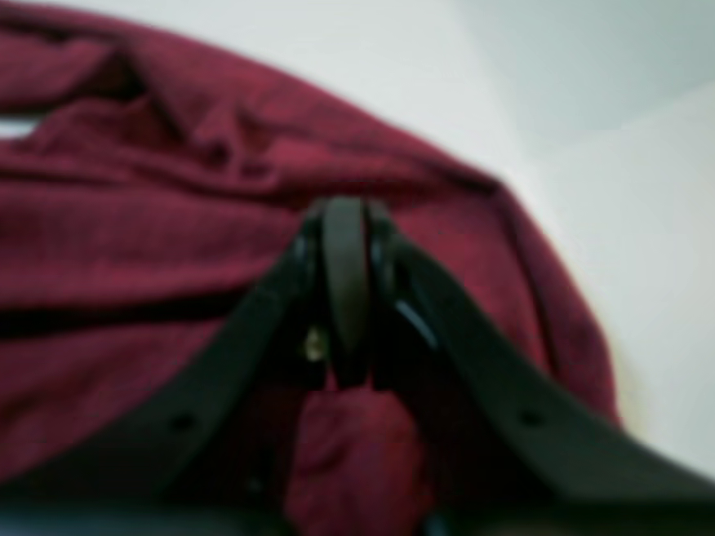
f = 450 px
> What's the distance from my viewpoint to the spot at pixel x=541, y=517, in millimetres?
About 38 mm
> Do you think the spot at pixel x=681, y=371 or the spot at pixel x=531, y=400 is closer to the camera?
The spot at pixel x=531, y=400
> For the log: distance between the spot at pixel x=531, y=400 and the spot at pixel x=713, y=310, in millimetres?
About 153 mm
> Say whether the spot at pixel x=549, y=484 sits closer to the lens than the spot at pixel x=655, y=139 does.
Yes
> Check if the spot at pixel x=713, y=310 is closer to camera than the spot at pixel x=531, y=387.
No
